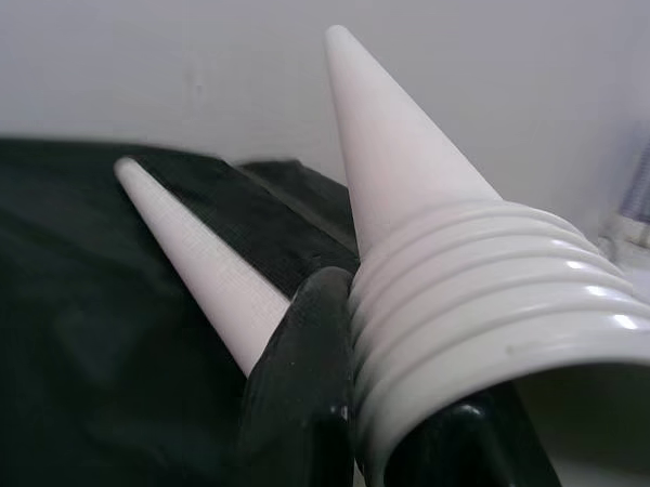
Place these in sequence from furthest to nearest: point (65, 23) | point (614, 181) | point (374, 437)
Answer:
point (614, 181)
point (65, 23)
point (374, 437)

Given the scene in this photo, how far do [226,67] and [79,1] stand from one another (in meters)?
0.134

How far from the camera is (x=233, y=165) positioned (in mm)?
470

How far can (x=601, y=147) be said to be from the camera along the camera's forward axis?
2.806 feet

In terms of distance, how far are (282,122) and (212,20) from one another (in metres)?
0.123

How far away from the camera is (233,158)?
47.3 cm

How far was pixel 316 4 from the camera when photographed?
1.511 feet

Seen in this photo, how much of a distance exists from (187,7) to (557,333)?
441 mm

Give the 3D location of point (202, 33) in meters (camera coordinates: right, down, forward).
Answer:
(-0.118, -0.203, 0.414)

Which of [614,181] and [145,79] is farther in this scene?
[614,181]

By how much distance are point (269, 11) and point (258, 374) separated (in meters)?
0.458

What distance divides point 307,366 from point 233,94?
43.6 cm

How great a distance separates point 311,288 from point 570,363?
40 mm

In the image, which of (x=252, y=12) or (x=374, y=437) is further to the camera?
(x=252, y=12)

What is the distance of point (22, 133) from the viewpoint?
36.6 cm

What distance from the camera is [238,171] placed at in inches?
17.55

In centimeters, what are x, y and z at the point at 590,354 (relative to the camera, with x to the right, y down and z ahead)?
(3.9, 1.6, 6.4)

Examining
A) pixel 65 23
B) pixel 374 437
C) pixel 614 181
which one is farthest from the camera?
pixel 614 181

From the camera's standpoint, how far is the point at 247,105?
0.460m

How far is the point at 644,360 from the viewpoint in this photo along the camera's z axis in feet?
0.217

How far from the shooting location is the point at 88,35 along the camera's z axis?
0.370 metres

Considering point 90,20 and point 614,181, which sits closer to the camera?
point 90,20

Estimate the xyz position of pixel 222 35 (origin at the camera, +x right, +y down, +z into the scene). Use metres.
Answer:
(-0.101, -0.205, 0.424)
